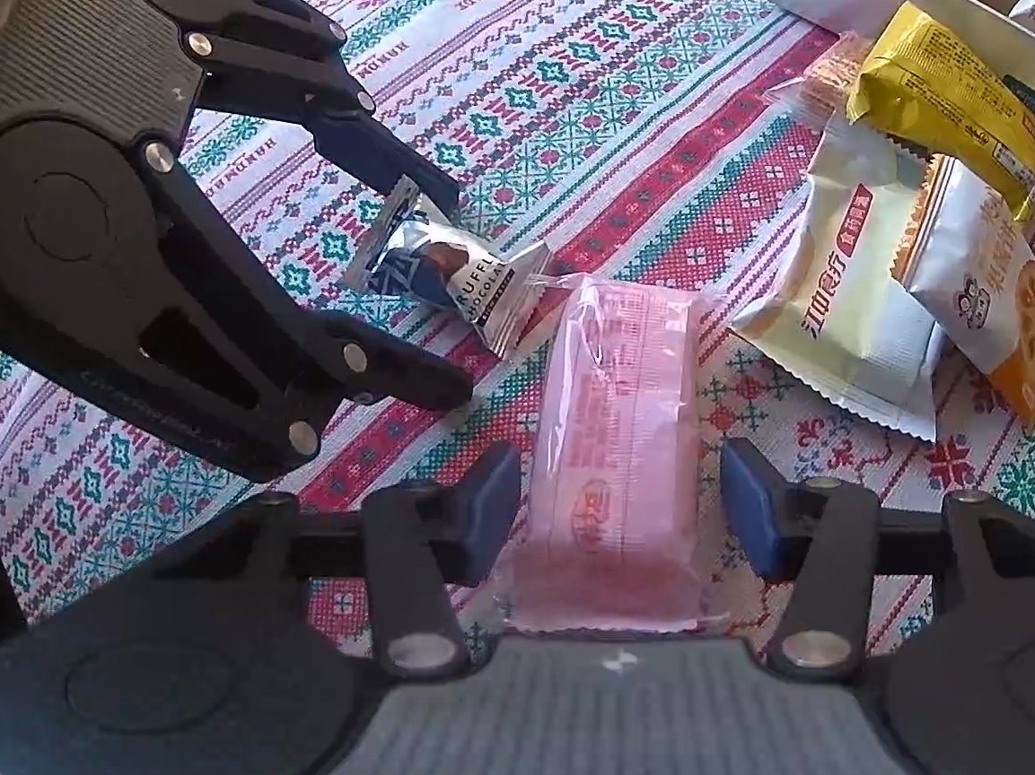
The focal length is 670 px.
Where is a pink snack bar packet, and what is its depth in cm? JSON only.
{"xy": [605, 555], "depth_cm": 12.0}
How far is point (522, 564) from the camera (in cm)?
12.1
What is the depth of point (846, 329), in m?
0.170
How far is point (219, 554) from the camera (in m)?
0.071
